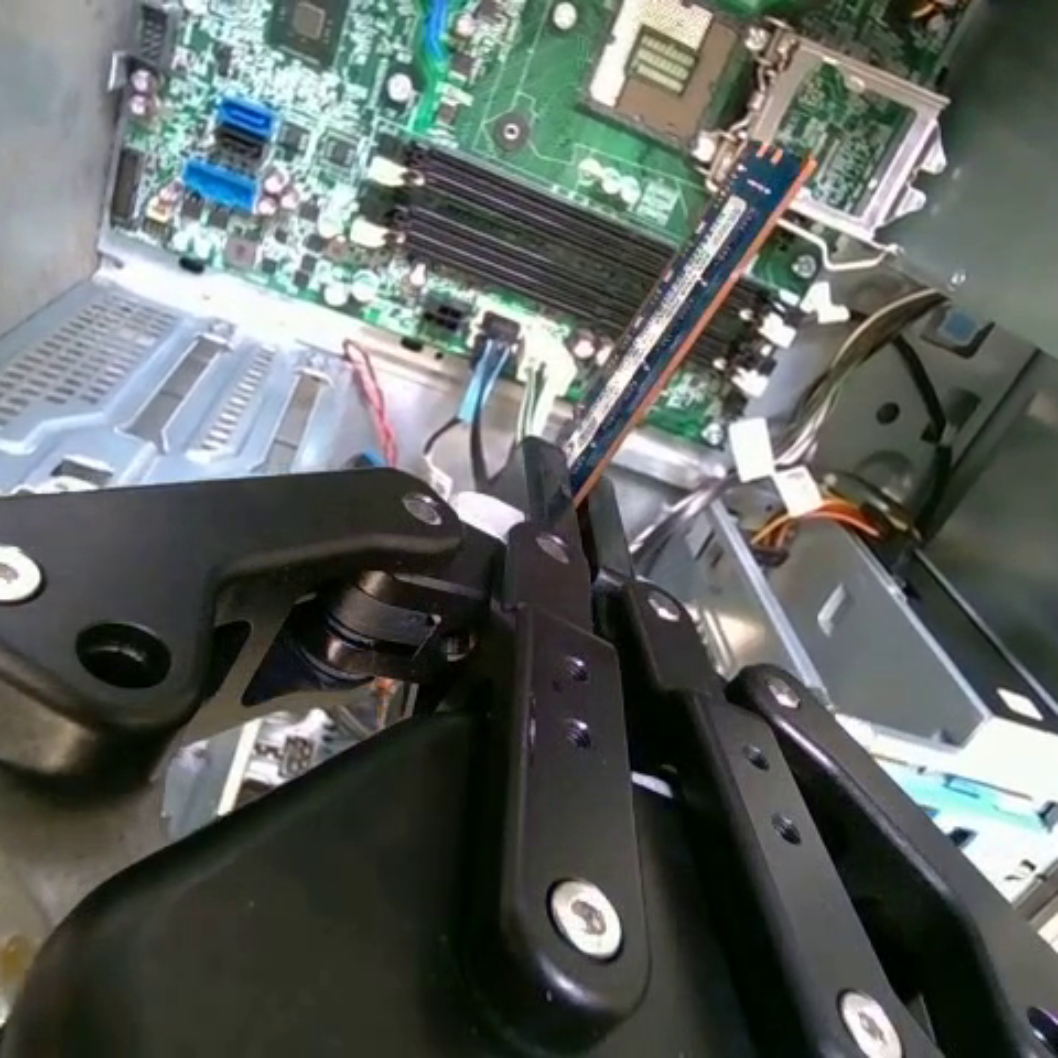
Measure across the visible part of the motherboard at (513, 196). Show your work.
Physical size ≈ 26.8 cm
Edges: (111, 196), (911, 196)
Apparent size = 911 - 111 = 800 px
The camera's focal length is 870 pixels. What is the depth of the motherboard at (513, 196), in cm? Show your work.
Depth = focal length × physical size / apparent size = 870 × 26.8 / 800 = 29.1 cm
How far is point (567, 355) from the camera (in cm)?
32.2
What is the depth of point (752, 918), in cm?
7.3
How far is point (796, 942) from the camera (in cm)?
6.9
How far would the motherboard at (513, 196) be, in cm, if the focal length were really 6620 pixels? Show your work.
Depth = focal length × physical size / apparent size = 6620 × 26.8 / 800 = 221.8 cm
